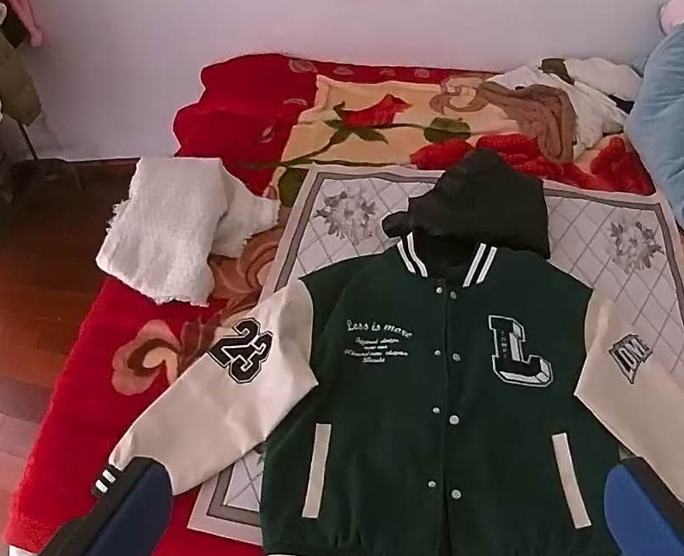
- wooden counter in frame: No.
- the green varsity jacket at pixel [434, 403] depth value: 94.8 cm.
- the red floral blanket at pixel [82, 437] distance from lens: 95.1 cm.
- white towel in frame: Yes.
